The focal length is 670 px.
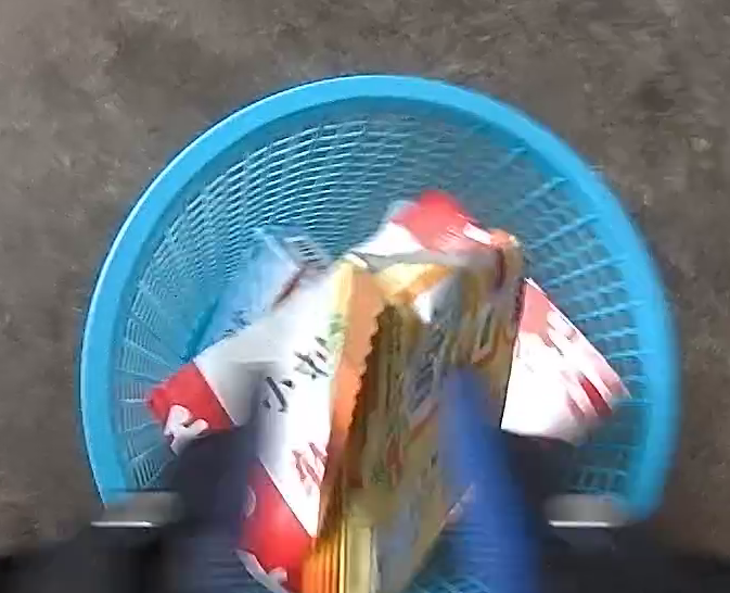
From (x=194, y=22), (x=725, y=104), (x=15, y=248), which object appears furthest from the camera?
(x=725, y=104)

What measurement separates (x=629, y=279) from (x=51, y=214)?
37.3 cm

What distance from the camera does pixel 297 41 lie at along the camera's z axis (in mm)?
505

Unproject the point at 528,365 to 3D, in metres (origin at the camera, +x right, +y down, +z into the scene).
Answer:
(0.078, 0.034, 0.313)

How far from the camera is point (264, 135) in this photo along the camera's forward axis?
0.273 m

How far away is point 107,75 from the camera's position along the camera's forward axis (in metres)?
0.456

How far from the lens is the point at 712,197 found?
61.7 cm

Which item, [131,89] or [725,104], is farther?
[725,104]

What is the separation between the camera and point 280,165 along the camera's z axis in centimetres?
29.6

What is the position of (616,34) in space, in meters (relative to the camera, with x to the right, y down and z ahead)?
(0.260, -0.261, 0.611)

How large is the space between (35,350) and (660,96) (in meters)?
0.612

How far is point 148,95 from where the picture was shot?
1.522 feet

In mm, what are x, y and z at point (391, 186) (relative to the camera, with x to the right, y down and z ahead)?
(13, -55, 334)

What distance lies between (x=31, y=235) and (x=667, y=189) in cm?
55.8

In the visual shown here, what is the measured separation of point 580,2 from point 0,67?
541 mm

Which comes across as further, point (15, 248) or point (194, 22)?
point (194, 22)

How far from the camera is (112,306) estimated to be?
0.229 m

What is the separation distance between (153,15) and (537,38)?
0.346 m

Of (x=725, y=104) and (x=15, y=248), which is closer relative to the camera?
(x=15, y=248)

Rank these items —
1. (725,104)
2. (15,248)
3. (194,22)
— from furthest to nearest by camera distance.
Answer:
1. (725,104)
2. (194,22)
3. (15,248)

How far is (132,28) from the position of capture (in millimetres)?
466

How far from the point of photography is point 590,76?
1.933 ft

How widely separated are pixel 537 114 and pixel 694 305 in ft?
0.784
